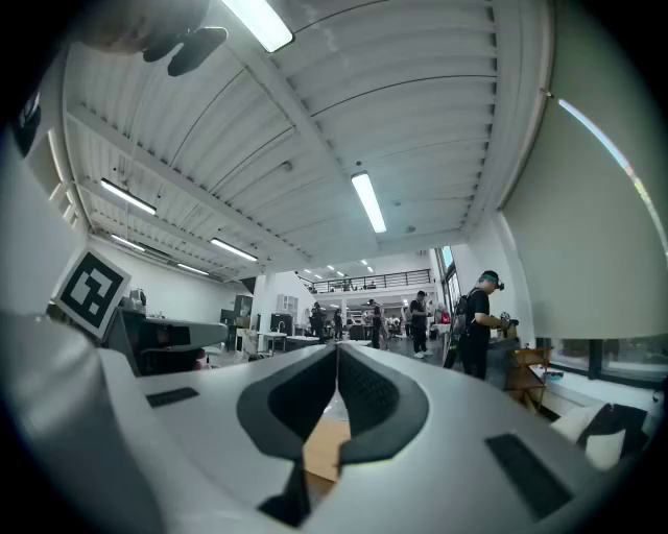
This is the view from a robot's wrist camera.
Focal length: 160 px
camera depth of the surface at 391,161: 62.9 inches
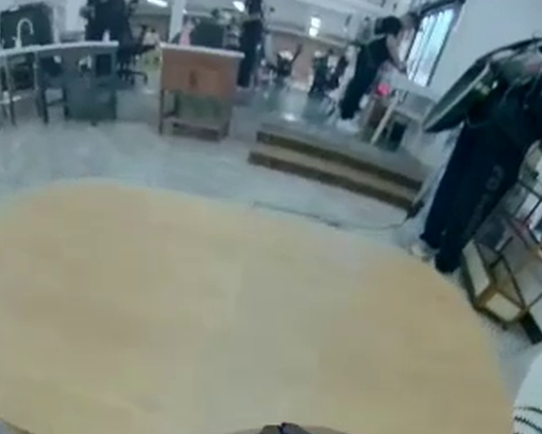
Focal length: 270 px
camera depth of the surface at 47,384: 7.6 inches
